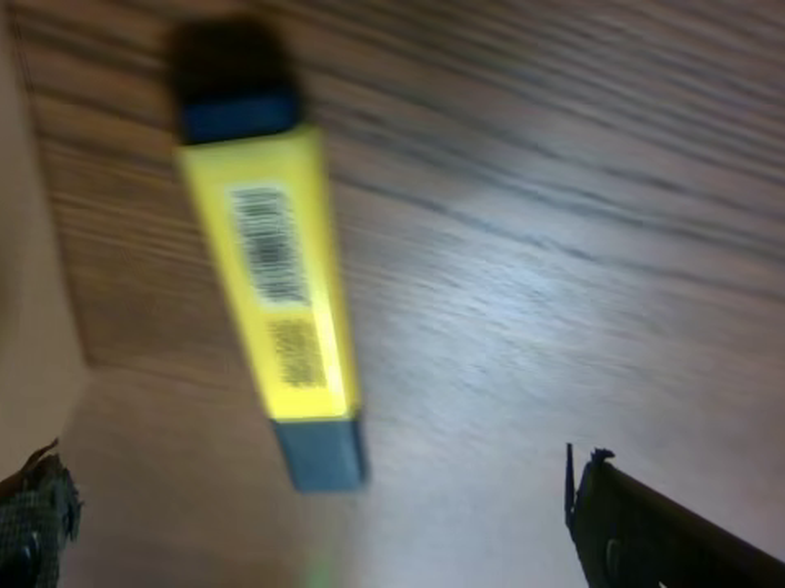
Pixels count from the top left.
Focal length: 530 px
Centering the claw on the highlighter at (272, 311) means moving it 1.1 cm to the left and 1.9 cm up.
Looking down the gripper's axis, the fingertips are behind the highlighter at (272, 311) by 3.3 cm.
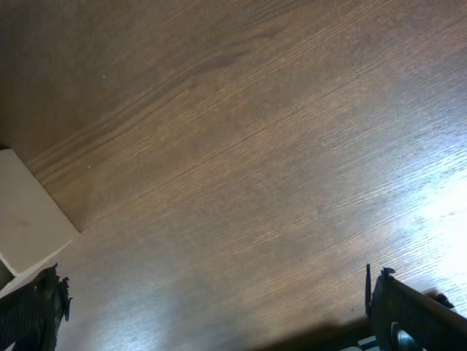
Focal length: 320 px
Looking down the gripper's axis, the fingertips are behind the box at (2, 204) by 20.9 cm.
